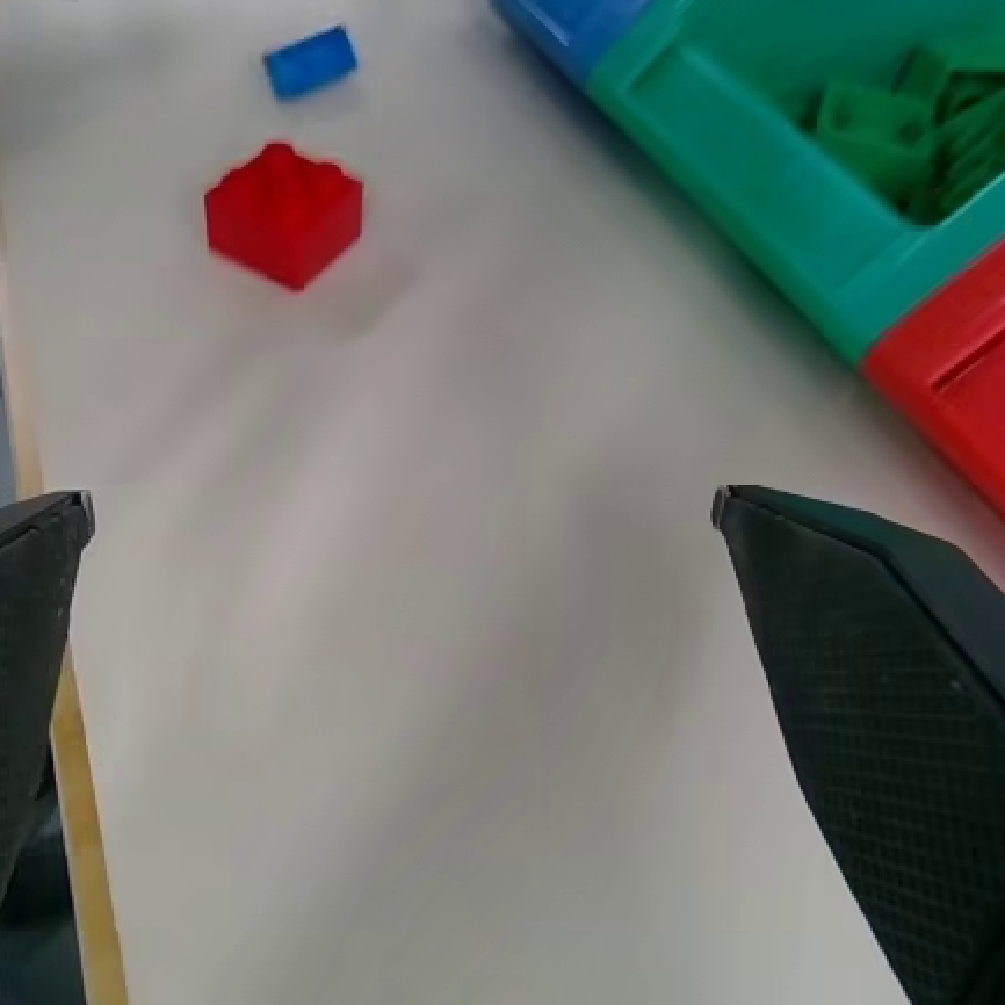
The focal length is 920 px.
Q: Does the width of the red block at (282, 214) fall short of 90 mm? Yes or no?
A: Yes.
Q: Which horizontal direction should the red block at (282, 214) be moved so that it is in the centre of the image, not off to one side?
A: right
Q: If the red block at (282, 214) marks the destination, how far should the small blue block at (302, 66) travel left/right, up/down and forward/back as the camera sees it? Report lengths in millimetres. Positive means right and down and forward.
A: [-1, +65, -59]
